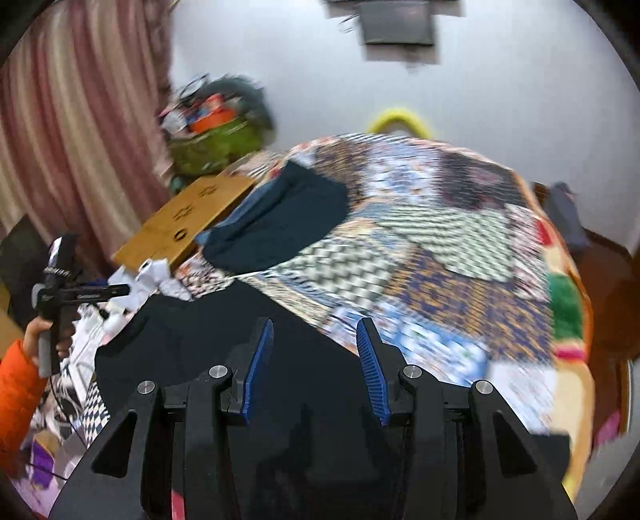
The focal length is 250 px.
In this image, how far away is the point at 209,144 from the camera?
136.0 cm

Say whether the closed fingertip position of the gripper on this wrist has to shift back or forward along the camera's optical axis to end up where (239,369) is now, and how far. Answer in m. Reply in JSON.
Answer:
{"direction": "back", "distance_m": 0.051}

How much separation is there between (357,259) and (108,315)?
1.903ft

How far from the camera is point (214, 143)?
1.344 metres

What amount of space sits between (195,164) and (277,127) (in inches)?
25.55

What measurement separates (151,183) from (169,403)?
186.3 centimetres

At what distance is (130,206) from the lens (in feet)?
4.318

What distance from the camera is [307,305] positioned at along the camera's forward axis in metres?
0.321

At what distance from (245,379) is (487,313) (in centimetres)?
35.8

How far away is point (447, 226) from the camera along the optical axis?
453 mm

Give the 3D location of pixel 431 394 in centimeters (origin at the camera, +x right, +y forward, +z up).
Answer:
(3.7, 6.3, -4.0)

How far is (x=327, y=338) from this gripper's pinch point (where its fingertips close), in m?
0.130

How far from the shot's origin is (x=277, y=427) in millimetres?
181

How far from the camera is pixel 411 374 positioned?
73 millimetres

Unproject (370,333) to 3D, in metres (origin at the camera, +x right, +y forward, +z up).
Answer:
(0.025, 0.102, -0.029)

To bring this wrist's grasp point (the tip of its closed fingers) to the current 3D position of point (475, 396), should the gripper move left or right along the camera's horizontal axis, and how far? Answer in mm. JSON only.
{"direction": "right", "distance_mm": 52}

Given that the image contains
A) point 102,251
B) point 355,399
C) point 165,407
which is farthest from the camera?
point 102,251

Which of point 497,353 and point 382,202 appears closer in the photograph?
point 497,353

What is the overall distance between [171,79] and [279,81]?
3.276 ft

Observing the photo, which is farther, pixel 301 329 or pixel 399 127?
pixel 399 127

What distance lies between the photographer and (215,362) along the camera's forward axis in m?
0.237

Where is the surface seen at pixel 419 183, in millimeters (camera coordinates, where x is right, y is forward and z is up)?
(273, 567, 208)

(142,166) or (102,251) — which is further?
(142,166)

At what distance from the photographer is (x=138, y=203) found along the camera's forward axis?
53.72 inches

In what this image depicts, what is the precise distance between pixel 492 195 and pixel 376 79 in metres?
1.096

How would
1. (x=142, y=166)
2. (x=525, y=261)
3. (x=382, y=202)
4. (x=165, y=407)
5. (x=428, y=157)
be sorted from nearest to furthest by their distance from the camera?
1. (x=165, y=407)
2. (x=525, y=261)
3. (x=382, y=202)
4. (x=428, y=157)
5. (x=142, y=166)

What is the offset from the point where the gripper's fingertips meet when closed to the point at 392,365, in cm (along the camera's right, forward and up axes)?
(2.8, -4.8, 0.0)
